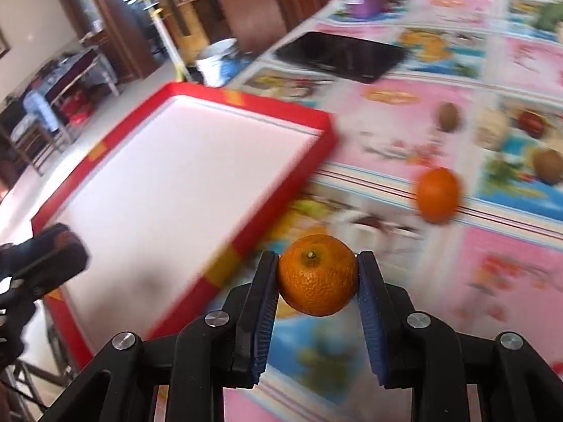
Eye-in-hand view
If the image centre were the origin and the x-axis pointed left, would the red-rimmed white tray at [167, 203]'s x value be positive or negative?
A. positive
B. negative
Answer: A
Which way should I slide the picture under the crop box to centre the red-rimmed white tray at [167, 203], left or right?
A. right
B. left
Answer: A
